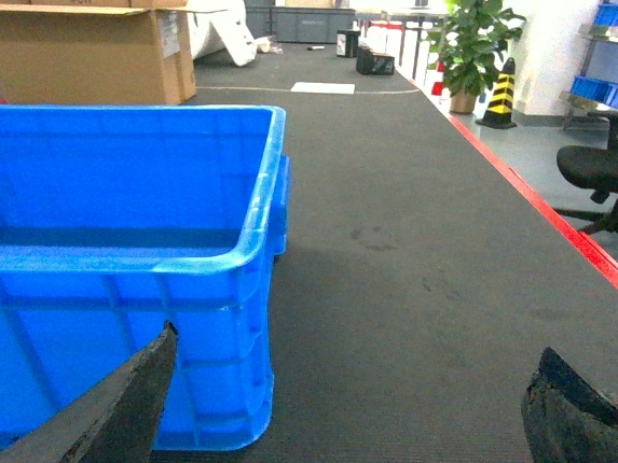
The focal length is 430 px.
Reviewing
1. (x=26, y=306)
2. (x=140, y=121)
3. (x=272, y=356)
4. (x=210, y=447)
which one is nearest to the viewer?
(x=26, y=306)

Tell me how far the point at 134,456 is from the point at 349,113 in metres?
1.18

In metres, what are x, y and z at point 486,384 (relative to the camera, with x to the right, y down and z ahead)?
(0.155, 0.134, 0.370)

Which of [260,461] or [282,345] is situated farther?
[282,345]

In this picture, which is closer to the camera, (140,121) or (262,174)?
(262,174)

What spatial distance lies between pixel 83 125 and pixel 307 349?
365 mm

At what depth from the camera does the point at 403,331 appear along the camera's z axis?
0.43 metres

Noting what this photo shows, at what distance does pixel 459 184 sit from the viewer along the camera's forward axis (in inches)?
30.87

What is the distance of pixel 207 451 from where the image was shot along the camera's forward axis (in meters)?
0.31

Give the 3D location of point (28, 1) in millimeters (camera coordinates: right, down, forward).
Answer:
(-686, -564, 1071)

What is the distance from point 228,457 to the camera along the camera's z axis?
308 millimetres

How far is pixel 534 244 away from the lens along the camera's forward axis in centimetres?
59.3

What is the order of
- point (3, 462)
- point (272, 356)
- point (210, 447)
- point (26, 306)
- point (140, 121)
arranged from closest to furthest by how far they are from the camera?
point (3, 462)
point (26, 306)
point (210, 447)
point (272, 356)
point (140, 121)

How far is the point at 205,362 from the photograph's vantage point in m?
0.26

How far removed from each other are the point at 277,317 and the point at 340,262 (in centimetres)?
13.0

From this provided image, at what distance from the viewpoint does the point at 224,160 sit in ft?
1.71

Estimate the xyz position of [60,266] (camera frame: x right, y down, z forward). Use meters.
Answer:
(-0.126, 0.018, 0.217)

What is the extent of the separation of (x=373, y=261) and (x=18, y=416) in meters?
0.39

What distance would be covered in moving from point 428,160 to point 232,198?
496 millimetres

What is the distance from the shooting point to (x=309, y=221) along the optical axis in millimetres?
640

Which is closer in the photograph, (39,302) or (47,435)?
(47,435)

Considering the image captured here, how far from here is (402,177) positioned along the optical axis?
811 mm

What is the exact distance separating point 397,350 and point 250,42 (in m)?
1.82
